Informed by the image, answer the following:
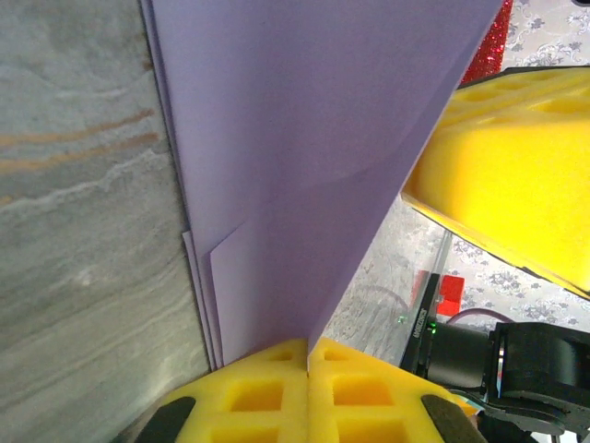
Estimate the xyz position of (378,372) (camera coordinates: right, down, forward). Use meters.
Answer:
(0.016, 0.030, 0.071)

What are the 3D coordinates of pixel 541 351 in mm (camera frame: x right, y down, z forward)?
(209, 111, 308)

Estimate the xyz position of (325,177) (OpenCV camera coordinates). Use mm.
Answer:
(6, -9, 77)

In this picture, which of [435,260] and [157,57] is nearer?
[157,57]

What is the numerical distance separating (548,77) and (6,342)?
129 millimetres

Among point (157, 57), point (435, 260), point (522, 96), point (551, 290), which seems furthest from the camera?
point (551, 290)

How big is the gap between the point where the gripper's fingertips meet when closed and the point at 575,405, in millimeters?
305

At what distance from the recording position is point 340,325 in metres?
0.151

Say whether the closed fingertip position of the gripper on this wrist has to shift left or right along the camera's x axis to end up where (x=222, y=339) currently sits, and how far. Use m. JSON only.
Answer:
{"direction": "left", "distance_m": 0.018}

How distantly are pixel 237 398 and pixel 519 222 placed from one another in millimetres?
65

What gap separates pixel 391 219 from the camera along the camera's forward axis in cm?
20.6

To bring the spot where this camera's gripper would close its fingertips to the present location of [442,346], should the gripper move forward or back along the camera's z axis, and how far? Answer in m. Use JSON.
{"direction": "forward", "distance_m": 0.258}

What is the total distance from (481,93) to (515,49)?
482 millimetres

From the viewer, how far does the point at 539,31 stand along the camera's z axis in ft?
1.480

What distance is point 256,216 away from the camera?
76 mm

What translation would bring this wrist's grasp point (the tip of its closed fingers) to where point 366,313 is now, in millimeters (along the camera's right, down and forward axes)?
(33, 12, 93)

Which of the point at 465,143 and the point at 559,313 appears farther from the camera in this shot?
the point at 559,313

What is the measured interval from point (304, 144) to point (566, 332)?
0.354 metres

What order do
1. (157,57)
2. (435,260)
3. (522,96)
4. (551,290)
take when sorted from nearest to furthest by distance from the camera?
(157,57)
(522,96)
(435,260)
(551,290)

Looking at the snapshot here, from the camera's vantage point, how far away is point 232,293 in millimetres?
76

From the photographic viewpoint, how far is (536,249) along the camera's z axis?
0.070 metres

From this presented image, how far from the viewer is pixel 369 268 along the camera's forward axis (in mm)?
179

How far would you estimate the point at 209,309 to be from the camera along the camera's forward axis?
7.2 centimetres

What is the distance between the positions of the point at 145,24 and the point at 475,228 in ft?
0.224

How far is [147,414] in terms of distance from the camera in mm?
63

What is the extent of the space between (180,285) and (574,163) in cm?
7.4
